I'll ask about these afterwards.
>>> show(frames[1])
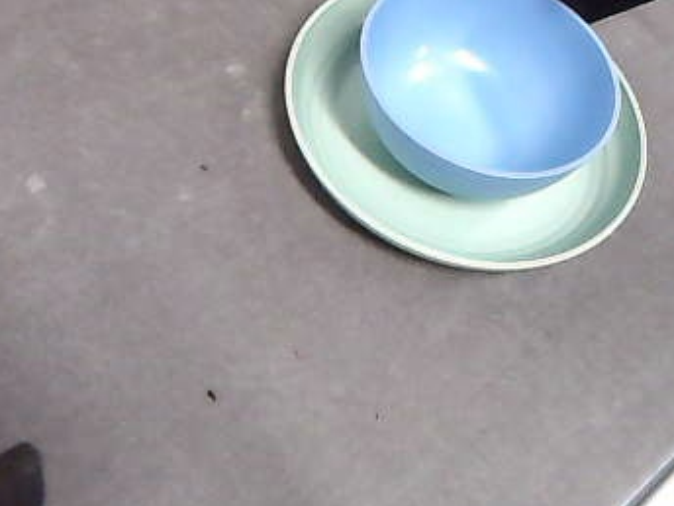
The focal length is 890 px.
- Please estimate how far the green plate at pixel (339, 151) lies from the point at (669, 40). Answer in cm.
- 24.9 centimetres.
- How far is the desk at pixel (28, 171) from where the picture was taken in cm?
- 43.7 centimetres.
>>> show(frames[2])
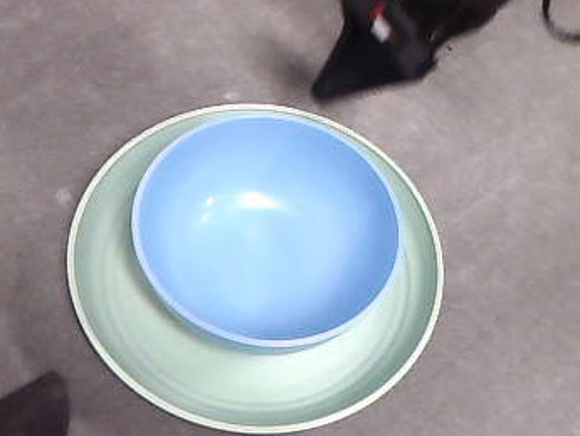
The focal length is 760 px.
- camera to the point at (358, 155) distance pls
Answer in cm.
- 42.6 centimetres.
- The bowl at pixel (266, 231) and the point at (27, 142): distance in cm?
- 15.1 centimetres.
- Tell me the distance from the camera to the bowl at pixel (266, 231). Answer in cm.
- 43.9 centimetres.
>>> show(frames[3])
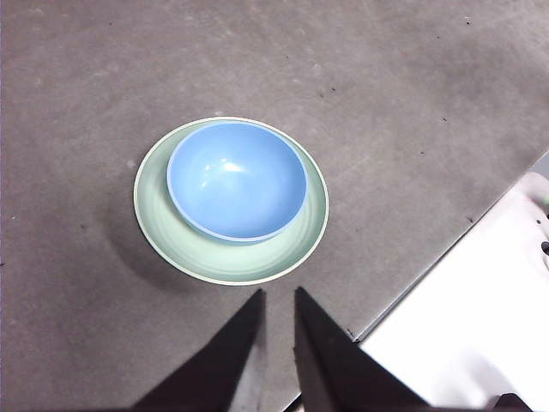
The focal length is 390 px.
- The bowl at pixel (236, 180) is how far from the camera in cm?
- 42.9 centimetres.
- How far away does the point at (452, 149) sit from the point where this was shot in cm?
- 53.5 centimetres.
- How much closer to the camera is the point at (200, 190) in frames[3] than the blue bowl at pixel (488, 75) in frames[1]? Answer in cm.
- 10.1 centimetres.
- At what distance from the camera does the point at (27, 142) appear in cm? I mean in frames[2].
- 46.3 centimetres.
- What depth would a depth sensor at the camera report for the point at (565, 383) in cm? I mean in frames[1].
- 42.7 centimetres.
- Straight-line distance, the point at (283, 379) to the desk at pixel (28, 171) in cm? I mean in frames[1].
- 16.1 centimetres.
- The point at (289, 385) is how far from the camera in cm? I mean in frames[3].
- 35.0 centimetres.
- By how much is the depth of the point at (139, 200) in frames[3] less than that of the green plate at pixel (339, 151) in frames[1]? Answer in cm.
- 8.2 centimetres.
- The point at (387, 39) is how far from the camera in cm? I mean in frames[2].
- 44.0 centimetres.
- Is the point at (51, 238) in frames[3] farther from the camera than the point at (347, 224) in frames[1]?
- No.
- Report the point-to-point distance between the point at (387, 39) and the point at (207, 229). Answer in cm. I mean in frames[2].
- 15.1 centimetres.
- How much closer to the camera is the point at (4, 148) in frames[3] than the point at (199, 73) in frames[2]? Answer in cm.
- 10.6 centimetres.
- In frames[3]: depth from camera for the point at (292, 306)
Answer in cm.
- 38.8 centimetres.
